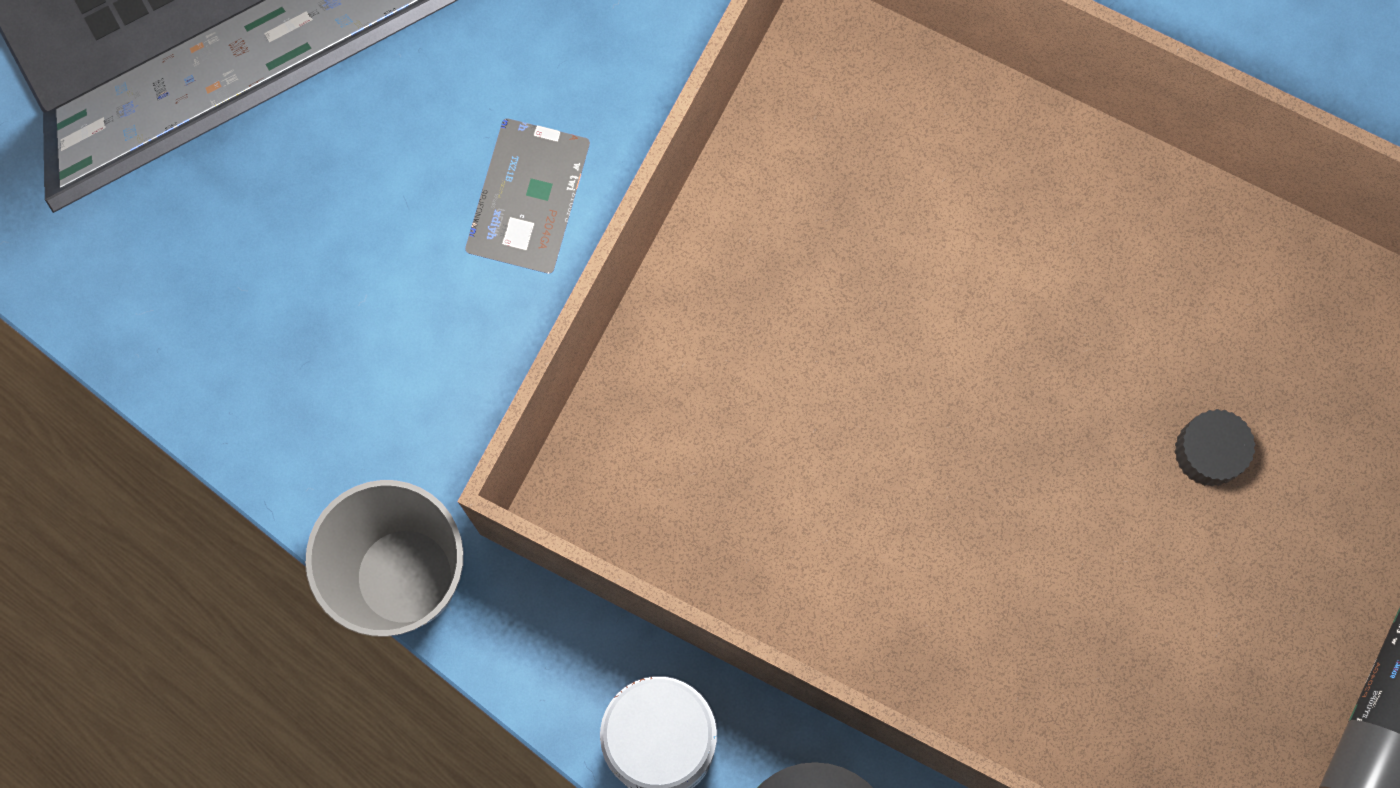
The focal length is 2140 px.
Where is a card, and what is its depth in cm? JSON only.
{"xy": [527, 196], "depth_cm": 126.1}
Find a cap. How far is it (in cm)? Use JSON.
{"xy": [1214, 447], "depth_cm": 120.5}
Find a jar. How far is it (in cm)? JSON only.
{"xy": [658, 734], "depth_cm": 108.1}
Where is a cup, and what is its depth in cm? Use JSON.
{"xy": [384, 558], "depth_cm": 121.3}
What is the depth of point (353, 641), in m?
2.144
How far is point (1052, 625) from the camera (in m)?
1.207
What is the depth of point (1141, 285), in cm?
124.8
